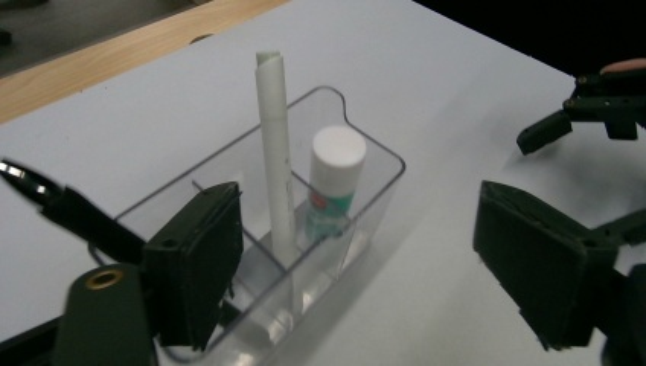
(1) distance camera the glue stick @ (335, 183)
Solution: Approximately 15.7 cm.
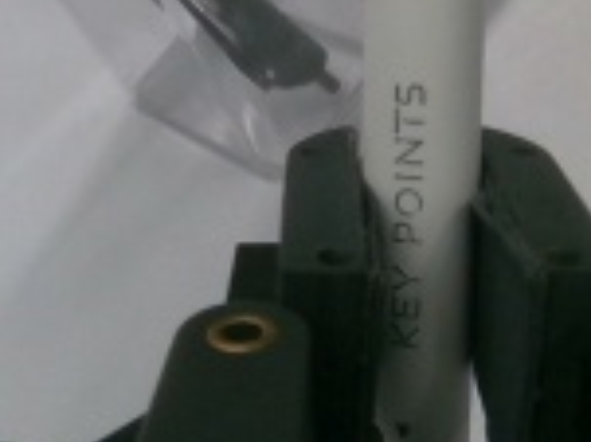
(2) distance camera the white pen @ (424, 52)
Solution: Approximately 8.2 cm.
